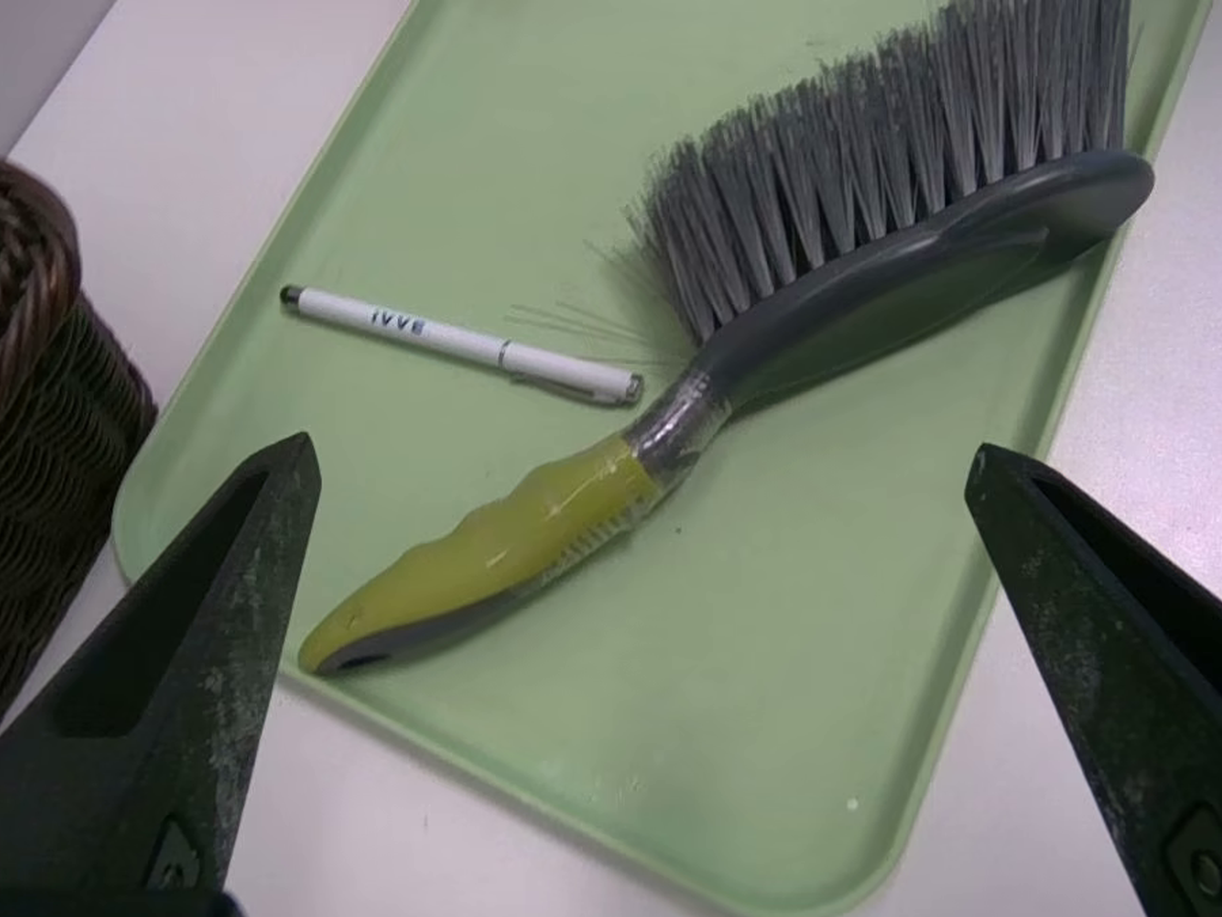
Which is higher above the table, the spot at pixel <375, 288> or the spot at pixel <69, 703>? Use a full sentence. Of the spot at pixel <375, 288> and the spot at pixel <69, 703>, the spot at pixel <69, 703> is higher.
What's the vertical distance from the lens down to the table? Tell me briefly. The camera is 252 mm above the table.
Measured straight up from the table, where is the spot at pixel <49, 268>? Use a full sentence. Relative to the table, the height of the spot at pixel <49, 268> is 97 mm.
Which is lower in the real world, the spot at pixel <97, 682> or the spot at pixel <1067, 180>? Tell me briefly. The one that's lower is the spot at pixel <1067, 180>.
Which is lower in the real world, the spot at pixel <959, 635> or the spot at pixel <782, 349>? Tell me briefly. The one that's lower is the spot at pixel <959, 635>.
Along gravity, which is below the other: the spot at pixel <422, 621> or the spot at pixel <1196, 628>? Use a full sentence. Of the spot at pixel <422, 621> and the spot at pixel <1196, 628>, the spot at pixel <422, 621> is lower.
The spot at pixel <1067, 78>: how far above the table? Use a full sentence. Measured up from the table, the spot at pixel <1067, 78> is at 46 mm.
